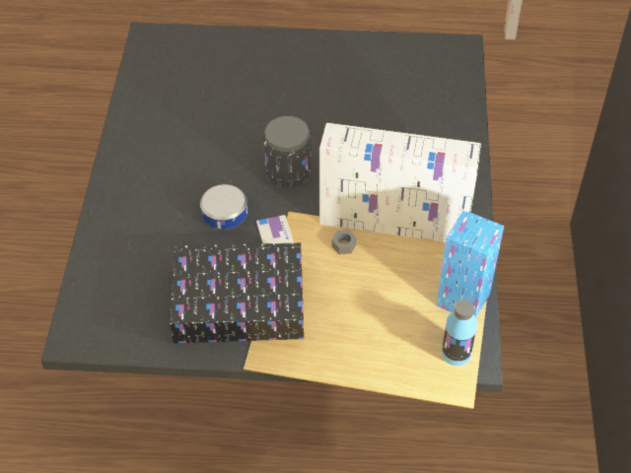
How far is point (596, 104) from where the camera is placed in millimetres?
3017

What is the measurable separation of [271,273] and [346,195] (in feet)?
0.65

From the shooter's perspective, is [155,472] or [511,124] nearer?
[155,472]

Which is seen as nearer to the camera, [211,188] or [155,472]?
[211,188]

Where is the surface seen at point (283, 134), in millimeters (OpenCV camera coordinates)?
(-58, -185, 1924)

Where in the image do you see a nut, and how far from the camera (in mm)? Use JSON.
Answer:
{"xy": [343, 236], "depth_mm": 1898}

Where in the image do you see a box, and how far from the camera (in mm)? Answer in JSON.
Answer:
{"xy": [237, 293], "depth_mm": 1762}

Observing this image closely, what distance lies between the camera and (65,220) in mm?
2756

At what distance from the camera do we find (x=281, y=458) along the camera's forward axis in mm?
2320

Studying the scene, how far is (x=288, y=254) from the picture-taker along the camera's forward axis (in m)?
1.81

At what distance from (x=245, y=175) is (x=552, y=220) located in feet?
3.45

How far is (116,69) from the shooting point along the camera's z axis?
312.3 cm

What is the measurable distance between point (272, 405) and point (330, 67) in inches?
30.45

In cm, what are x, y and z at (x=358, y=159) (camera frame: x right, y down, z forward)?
(7.2, -13.0, 177.8)

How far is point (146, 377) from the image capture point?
8.045ft

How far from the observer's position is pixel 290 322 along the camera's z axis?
5.682 ft

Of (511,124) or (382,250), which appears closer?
(382,250)

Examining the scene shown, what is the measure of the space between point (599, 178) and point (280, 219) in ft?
2.83

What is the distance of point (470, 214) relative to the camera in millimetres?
1698
